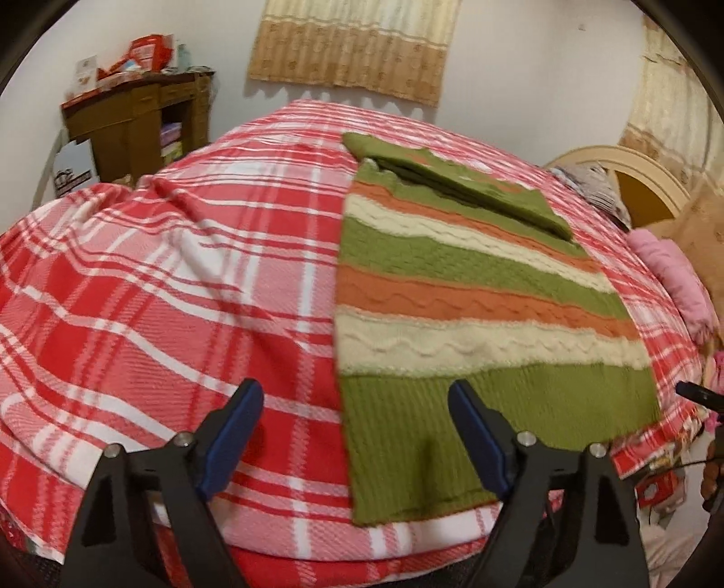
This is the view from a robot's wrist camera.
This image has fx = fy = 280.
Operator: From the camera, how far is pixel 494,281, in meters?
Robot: 0.205 meters.
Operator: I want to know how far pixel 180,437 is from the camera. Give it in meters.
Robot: 0.068 meters.
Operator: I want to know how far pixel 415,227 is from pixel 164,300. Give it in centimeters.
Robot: 19.7 centimeters.
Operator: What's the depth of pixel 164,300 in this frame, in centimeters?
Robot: 13.3 centimeters.
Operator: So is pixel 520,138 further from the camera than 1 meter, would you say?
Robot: Yes.
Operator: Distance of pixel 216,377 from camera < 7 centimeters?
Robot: No.
